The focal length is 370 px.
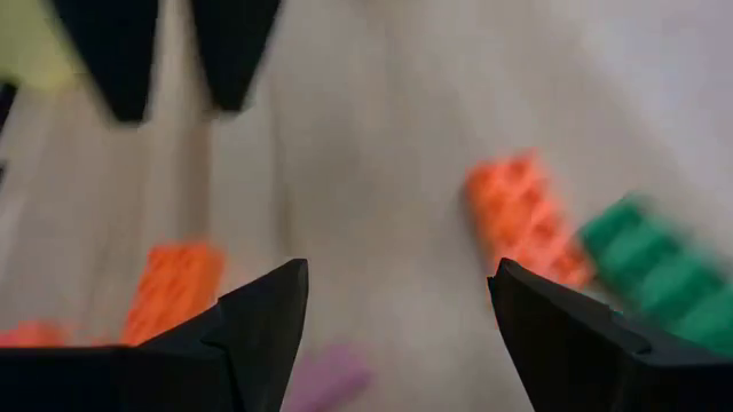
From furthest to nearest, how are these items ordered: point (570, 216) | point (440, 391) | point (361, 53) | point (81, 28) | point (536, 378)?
point (361, 53), point (570, 216), point (440, 391), point (81, 28), point (536, 378)

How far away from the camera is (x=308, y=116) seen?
23.7 cm

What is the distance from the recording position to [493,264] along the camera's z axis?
0.169 meters

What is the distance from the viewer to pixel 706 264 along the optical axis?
5.24 inches

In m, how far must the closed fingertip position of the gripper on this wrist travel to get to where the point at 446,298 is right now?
0.066

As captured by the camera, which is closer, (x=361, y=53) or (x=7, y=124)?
(x=361, y=53)

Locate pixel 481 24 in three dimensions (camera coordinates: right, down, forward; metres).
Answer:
(0.075, -0.121, 0.244)

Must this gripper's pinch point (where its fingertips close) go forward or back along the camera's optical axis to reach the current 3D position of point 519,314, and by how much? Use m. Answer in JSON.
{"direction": "back", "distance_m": 0.020}

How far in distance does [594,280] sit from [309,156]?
0.521ft

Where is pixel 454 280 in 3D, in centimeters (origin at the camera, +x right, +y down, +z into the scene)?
(4.0, 3.3, 16.9)

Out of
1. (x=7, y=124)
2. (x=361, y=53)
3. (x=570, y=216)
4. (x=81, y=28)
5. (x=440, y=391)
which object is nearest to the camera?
(x=81, y=28)

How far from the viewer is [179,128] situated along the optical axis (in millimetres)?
258

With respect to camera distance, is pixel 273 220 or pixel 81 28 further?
pixel 273 220

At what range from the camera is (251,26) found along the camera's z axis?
0.319 feet

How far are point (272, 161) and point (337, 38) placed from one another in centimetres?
11.0

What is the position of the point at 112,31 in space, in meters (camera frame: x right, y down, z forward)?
(-0.080, -0.056, 0.116)

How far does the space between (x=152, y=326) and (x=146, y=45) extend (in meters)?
0.120

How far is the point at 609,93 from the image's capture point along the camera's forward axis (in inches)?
7.80

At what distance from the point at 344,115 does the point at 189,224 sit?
0.114 meters

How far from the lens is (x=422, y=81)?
0.230 metres

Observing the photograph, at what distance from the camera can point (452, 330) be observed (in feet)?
0.524

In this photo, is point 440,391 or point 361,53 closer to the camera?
point 440,391

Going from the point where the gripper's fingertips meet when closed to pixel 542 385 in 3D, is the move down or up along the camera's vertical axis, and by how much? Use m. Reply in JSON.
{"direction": "down", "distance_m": 0.020}

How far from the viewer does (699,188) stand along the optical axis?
0.165m

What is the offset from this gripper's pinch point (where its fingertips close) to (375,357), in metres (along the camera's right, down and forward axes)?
(-0.007, 0.047, 0.052)

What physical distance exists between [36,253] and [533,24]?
0.347m

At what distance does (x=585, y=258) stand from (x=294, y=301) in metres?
0.116
